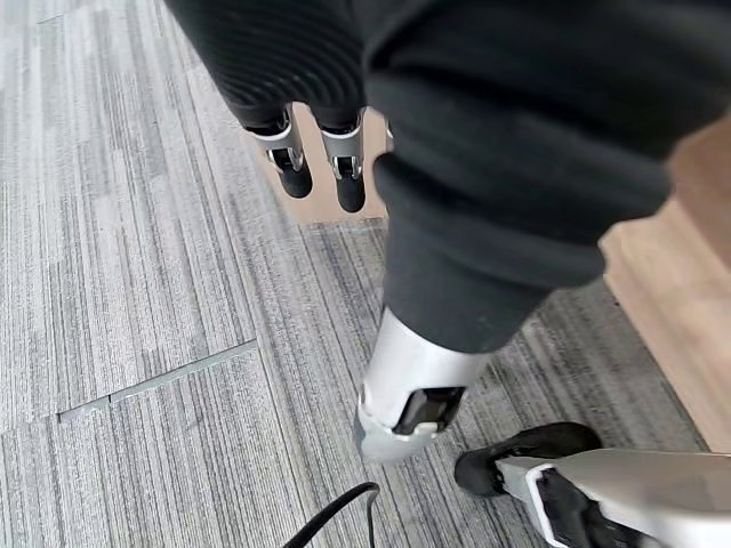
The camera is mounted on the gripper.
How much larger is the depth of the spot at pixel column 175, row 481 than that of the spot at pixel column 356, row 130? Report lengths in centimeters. 34.5 centimeters.
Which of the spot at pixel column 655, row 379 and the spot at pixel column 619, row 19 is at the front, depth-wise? The spot at pixel column 619, row 19.
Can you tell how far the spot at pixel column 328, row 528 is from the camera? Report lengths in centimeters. 45.1 centimeters.
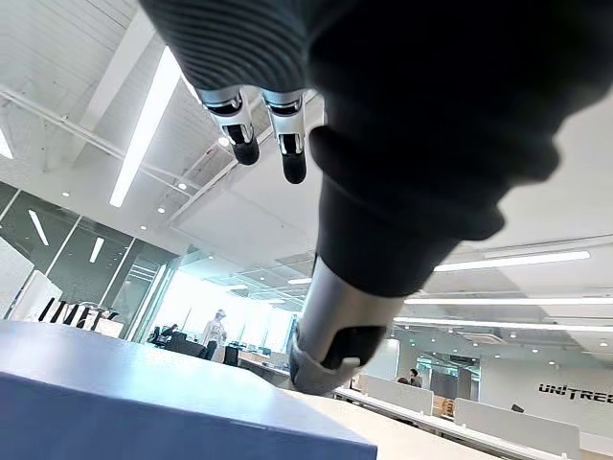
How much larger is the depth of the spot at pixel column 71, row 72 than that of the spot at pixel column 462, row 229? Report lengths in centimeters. 221.0 centimeters.
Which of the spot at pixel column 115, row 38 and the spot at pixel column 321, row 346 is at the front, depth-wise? The spot at pixel column 321, row 346.
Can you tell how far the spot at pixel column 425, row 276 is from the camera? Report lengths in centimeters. 10.5 centimeters.
